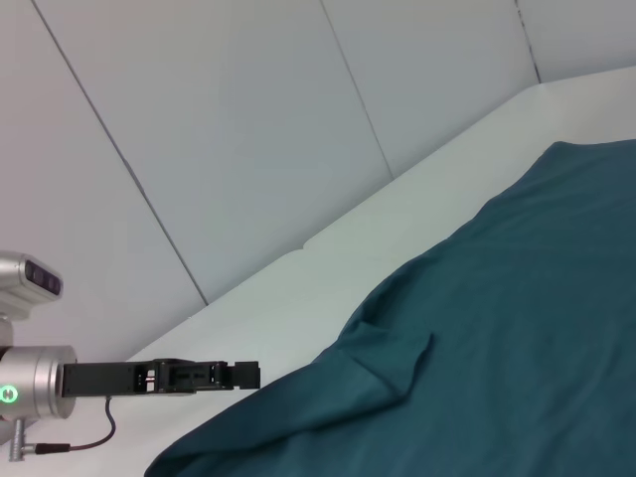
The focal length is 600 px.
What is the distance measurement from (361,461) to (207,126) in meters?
0.568

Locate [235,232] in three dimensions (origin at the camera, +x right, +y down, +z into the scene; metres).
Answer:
(-0.131, -0.014, 0.886)

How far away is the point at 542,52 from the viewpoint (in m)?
1.108

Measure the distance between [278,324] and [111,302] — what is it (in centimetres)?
25.6

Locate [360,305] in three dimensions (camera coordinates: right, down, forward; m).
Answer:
(0.036, 0.063, 0.590)

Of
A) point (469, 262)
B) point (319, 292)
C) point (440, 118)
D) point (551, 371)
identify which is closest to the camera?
point (551, 371)

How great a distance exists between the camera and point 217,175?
864 mm

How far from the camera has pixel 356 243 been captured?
81.3cm

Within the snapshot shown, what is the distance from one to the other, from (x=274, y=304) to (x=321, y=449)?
1.059ft

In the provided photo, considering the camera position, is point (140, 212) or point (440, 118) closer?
point (140, 212)

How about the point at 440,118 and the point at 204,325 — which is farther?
the point at 440,118

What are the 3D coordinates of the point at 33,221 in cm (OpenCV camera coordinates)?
(-35.7, -2.5, 74.8)

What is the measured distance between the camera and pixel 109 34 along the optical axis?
76.9cm

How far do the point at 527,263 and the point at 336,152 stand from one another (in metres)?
0.467

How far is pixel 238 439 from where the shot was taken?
0.478 meters

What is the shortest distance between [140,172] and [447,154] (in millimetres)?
488

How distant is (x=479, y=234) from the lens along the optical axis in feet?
2.166

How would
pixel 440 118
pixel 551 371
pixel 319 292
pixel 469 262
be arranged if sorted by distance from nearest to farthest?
pixel 551 371 < pixel 469 262 < pixel 319 292 < pixel 440 118

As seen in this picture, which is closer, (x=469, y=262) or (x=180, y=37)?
(x=469, y=262)

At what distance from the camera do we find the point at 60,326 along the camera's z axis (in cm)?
77.7

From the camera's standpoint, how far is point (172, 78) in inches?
32.13

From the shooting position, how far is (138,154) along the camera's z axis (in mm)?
805

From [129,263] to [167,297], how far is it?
0.072 metres
